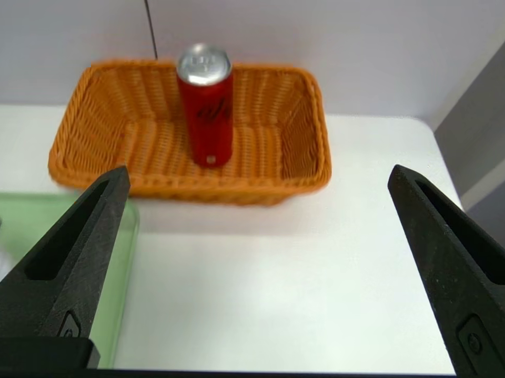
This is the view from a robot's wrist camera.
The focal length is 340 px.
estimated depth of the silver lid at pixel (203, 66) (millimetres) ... 321
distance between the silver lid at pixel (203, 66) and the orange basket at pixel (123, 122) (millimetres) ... 203
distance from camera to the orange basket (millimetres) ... 481
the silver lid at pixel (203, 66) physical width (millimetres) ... 50
